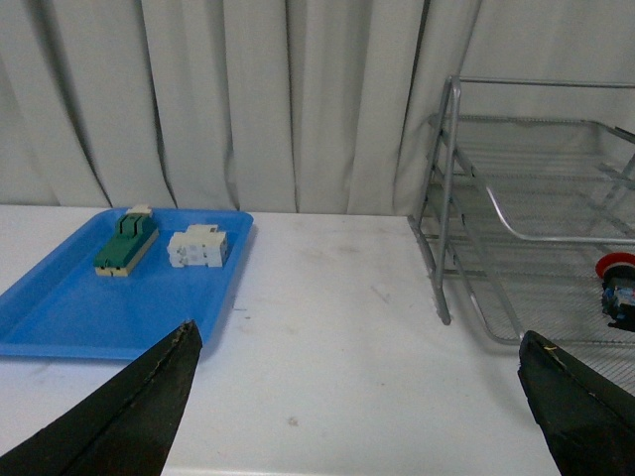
width of the white blocky component at <199, 247> in scene - 8.3 centimetres
viewer distance to the white blocky component at <199, 247> - 57.5 centimetres
